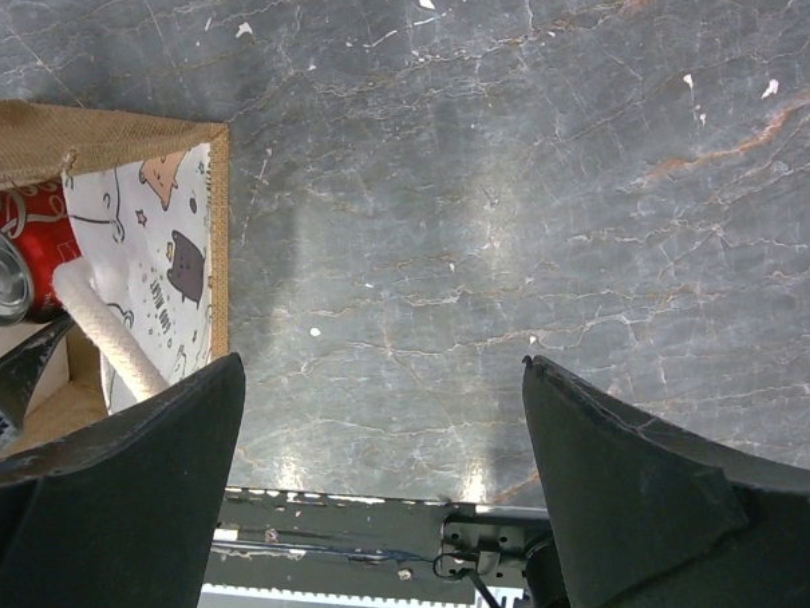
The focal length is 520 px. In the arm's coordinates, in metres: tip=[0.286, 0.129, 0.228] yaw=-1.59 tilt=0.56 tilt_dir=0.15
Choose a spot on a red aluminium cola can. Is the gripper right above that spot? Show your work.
Red aluminium cola can: pixel (18, 236)
Where the gripper would land: (416, 235)
Offset right in the picture ~ -0.167 m
Offset up in the picture ~ 0.023 m
Picture right, in the arm's axes = (cos(yaw), sin(yaw)) = (cos(-1.59), sin(-1.59)) = (-0.019, -1.000)
Picture up, in the arm's axes = (-sin(yaw), cos(yaw)) = (1.000, -0.019)
Move = offset right * picture right + offset up * picture up = -0.167 * (-0.019, -1.000) + 0.023 * (1.000, -0.019) = (0.026, 0.167) m
New position = tip + move = (0.286, 0.129) + (0.026, 0.167) = (0.312, 0.296) m
Length of the move = sqrt(0.026**2 + 0.167**2) = 0.169 m
Lined up (within 0.02 m)? 0.169 >= 0.02, so no
